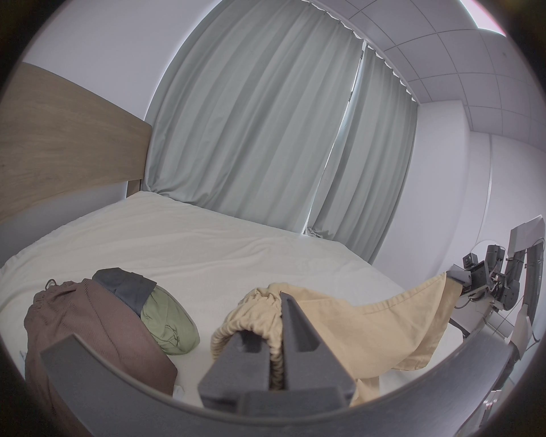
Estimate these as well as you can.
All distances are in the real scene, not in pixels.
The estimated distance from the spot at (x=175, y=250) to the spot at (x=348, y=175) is 1.48 m.
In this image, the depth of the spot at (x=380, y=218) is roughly 1.67 m.
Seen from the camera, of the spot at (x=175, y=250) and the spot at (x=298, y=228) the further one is the spot at (x=298, y=228).
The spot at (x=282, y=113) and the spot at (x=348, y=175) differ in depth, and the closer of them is the spot at (x=282, y=113).
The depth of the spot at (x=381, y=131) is 1.29 m.
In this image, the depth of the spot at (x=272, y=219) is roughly 1.30 m.
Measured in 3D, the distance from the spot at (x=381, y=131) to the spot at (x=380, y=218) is 1.08 m.
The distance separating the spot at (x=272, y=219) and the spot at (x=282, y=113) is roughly 0.89 m.
